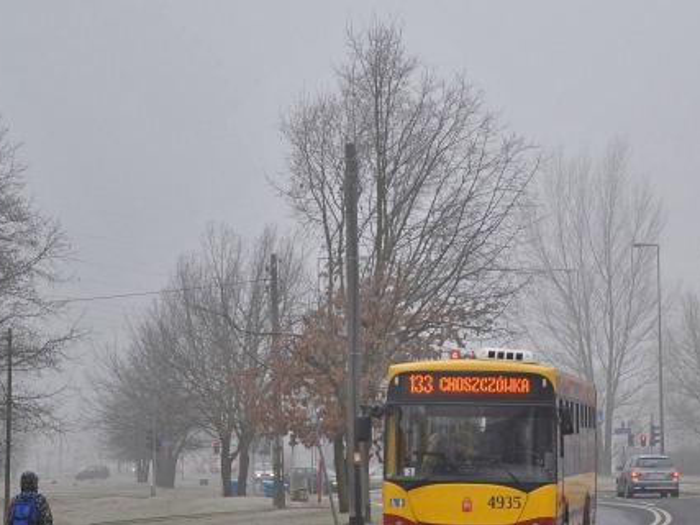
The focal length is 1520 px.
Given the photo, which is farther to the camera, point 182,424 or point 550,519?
point 182,424

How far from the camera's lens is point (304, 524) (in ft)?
123

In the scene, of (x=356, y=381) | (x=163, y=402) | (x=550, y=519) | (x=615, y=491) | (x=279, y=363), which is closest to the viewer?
(x=550, y=519)

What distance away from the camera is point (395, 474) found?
73.6 feet

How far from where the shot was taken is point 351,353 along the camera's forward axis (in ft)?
108

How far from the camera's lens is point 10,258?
39.6 m

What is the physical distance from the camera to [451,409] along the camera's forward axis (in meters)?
22.6

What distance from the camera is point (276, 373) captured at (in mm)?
41696

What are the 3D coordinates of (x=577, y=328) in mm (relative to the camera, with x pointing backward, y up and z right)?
(-78482, -3457, 11789)

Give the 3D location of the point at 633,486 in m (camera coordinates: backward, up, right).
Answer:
(-54.10, -7.98, 10.09)

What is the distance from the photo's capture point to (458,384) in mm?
22800

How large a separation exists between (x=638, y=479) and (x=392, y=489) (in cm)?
3329

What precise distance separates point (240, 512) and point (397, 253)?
33.3ft

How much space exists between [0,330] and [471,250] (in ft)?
44.1

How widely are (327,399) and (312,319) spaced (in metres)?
2.21

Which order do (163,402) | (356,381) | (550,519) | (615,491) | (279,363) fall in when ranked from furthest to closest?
1. (163,402)
2. (615,491)
3. (279,363)
4. (356,381)
5. (550,519)

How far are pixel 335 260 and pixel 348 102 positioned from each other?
4721 mm

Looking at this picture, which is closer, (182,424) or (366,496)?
(366,496)

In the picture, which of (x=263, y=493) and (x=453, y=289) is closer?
(x=453, y=289)

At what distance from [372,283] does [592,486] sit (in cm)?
1427

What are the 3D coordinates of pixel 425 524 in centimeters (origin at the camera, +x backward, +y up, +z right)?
(-2218, -377, 110)

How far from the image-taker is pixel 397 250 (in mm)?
44244

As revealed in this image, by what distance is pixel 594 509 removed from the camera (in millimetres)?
30147
